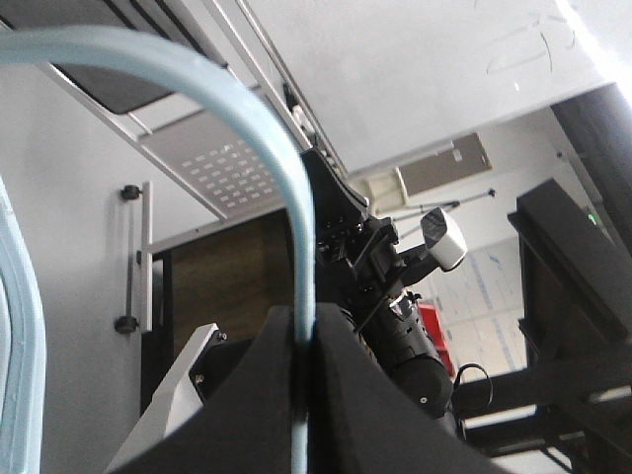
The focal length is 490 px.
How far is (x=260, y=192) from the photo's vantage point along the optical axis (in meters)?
1.496

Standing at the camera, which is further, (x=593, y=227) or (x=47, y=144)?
(x=47, y=144)

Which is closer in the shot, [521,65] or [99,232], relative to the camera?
[521,65]

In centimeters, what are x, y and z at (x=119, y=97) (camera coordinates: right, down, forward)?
(-38.7, -24.8, 102.9)

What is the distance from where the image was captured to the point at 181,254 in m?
1.544

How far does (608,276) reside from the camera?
1.042 meters

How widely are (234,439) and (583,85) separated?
53.94 inches

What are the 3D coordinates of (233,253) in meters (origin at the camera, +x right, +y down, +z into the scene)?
(-0.224, 0.123, 1.541)

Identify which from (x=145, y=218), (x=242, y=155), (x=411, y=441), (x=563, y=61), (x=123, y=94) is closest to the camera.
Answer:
(x=411, y=441)

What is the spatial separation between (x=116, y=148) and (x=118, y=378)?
80.6 centimetres

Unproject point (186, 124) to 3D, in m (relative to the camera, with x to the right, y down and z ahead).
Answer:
(-0.291, -0.222, 1.202)

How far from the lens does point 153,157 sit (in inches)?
50.33

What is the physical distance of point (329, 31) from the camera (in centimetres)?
97.1

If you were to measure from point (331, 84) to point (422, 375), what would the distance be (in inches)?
30.79

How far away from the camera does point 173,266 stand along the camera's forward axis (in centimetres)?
154.4

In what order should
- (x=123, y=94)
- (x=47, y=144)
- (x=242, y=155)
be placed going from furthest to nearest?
(x=47, y=144)
(x=242, y=155)
(x=123, y=94)

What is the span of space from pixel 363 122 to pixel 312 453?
114.5 centimetres

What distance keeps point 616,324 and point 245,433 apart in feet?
3.573

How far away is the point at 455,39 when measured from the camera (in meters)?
1.021

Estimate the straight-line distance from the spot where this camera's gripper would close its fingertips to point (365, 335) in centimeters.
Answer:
33.9

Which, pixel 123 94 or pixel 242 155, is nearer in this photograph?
pixel 123 94

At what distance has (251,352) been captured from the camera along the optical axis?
91 millimetres

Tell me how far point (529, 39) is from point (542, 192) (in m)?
0.362

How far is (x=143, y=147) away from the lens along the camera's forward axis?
48.62 inches

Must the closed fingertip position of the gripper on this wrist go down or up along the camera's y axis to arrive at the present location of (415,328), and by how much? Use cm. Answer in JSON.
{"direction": "down", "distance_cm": 7.6}

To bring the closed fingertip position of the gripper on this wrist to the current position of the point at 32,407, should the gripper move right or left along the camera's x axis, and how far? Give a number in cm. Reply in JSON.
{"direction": "left", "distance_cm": 12.1}

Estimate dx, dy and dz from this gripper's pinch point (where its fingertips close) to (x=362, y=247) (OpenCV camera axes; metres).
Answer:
(0.052, -0.001, 0.306)
